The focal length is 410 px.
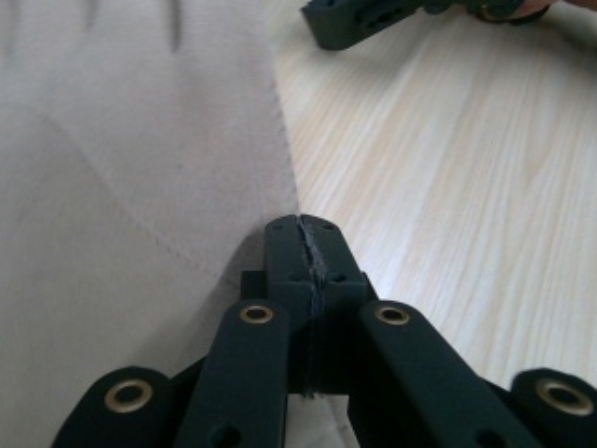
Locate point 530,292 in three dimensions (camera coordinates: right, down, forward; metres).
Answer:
(0.087, 0.026, 0.160)

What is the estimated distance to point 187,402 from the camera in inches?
2.33

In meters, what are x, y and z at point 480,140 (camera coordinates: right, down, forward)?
(0.080, -0.037, 0.187)

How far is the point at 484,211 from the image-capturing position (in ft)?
0.555

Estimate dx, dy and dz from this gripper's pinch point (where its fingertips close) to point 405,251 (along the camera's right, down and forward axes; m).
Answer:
(0.038, 0.002, 0.034)

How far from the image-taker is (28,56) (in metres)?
0.115

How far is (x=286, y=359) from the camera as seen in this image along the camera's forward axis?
0.061 metres

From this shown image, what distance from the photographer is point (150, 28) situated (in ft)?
0.471

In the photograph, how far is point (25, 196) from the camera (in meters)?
0.092

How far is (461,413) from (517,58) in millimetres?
227

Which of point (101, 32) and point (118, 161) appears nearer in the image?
point (118, 161)

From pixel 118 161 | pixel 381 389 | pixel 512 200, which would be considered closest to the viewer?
pixel 381 389

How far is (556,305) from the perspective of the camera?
0.530 feet

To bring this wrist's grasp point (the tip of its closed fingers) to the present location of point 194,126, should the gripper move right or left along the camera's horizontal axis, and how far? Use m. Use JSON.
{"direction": "left", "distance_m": 0.033}

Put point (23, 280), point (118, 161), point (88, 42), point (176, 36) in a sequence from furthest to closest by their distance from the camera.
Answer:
point (176, 36) → point (88, 42) → point (118, 161) → point (23, 280)

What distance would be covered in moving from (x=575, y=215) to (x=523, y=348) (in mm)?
74

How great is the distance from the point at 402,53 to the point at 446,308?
12.1cm

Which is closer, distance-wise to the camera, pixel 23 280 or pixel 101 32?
pixel 23 280

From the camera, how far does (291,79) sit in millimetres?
165

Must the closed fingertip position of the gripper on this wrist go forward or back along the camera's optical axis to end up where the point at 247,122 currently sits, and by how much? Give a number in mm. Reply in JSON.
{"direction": "forward", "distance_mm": 26}

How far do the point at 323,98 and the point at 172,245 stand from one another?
0.317 ft

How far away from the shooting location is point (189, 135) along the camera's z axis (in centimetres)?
12.5

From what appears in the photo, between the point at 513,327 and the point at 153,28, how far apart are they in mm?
169

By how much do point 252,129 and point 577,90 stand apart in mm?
192

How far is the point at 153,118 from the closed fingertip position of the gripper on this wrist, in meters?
0.061

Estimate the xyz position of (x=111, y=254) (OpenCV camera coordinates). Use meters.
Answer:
(-0.045, 0.007, 0.093)

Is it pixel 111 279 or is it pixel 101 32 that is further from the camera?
pixel 101 32
